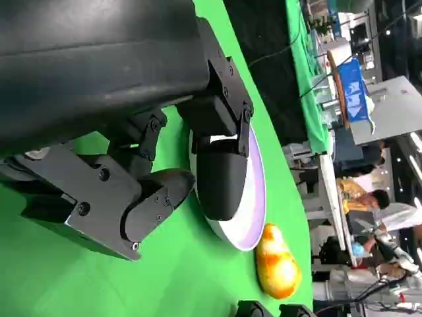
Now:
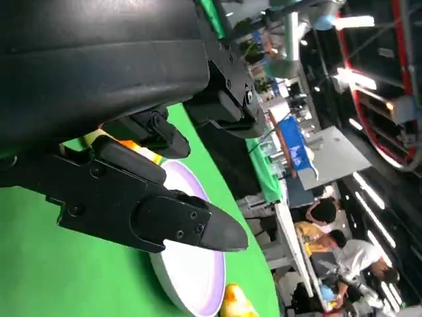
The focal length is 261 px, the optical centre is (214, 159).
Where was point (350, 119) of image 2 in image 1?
[421, 72]
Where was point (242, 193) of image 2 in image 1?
[287, 140]
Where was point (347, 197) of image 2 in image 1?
[399, 159]
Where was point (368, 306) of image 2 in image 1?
[400, 268]
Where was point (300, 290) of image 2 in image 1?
[330, 243]
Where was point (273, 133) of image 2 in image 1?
[330, 77]
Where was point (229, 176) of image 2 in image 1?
[275, 121]
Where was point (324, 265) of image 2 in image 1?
[360, 224]
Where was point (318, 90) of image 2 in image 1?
[389, 33]
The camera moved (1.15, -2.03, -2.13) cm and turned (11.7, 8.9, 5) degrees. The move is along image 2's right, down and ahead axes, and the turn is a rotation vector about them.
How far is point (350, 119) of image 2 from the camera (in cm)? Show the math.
Same point in image 1: (421, 72)
Lens distortion: small
With the camera's turn undone = (421, 72) rotated by (-11.7, -8.9, -5) degrees = (349, 120)
Parallax in x = 349 - 350 = -1 px, too small to triangulate
Depth: about 640.6 cm
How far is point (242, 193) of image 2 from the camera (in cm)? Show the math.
Same point in image 1: (287, 140)
Lens distortion: small
With the camera's turn undone = (287, 140) rotated by (-11.7, -8.9, -5) degrees = (245, 189)
Parallax in y = 189 - 193 = -4 px, too small to triangulate
Depth: about 111.8 cm
